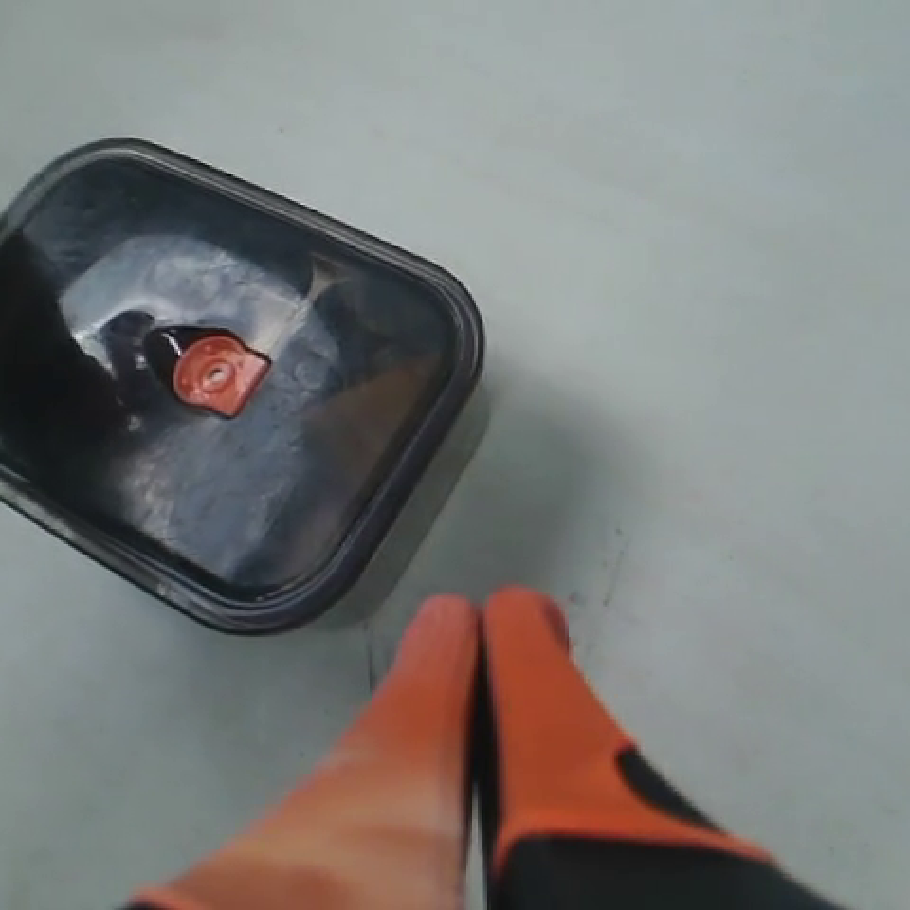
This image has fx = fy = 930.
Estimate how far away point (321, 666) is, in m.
0.374
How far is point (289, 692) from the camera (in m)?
0.373
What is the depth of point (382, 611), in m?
0.378
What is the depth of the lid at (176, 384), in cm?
35.5
